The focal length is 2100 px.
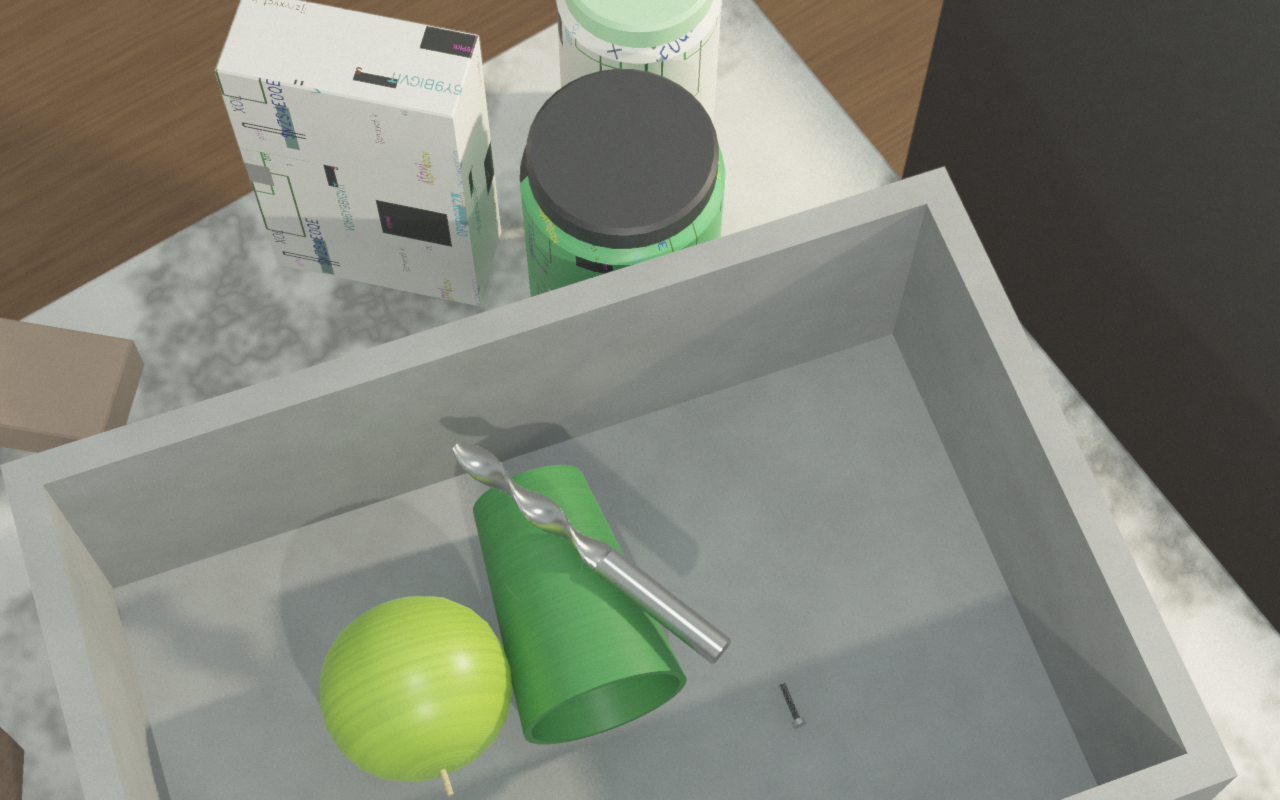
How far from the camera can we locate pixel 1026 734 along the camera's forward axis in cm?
85.7

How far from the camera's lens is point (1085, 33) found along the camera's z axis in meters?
1.14

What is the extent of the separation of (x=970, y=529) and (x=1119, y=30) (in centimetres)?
35.2

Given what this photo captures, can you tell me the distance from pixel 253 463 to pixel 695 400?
0.20 meters

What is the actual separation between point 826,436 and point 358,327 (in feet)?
0.70

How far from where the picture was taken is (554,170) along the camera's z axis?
31.89 inches

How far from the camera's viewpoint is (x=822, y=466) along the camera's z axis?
905mm

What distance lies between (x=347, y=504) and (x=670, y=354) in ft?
0.50

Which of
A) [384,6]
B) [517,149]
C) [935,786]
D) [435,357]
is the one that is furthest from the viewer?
[384,6]

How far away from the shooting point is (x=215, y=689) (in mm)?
863

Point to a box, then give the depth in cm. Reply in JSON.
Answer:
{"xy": [365, 145], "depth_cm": 82.8}

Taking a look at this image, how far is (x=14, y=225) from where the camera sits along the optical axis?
194.1 cm

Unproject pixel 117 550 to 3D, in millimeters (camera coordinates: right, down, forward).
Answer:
(-211, 61, 848)

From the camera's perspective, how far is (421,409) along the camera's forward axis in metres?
0.83

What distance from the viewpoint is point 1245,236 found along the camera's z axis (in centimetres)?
111.2

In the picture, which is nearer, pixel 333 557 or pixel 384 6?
pixel 333 557

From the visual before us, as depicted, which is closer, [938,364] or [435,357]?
[435,357]

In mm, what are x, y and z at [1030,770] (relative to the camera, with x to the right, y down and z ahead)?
(158, 150, 851)
